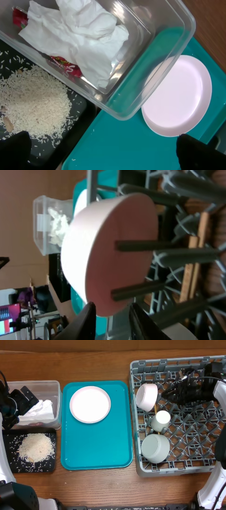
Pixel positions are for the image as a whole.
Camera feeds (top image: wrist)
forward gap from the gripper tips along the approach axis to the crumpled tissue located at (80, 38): 17.4 centimeters
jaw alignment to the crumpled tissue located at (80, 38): 3.7 centimeters to the left, 3.3 centimeters up
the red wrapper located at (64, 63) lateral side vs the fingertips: left
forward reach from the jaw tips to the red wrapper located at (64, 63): 17.0 centimeters
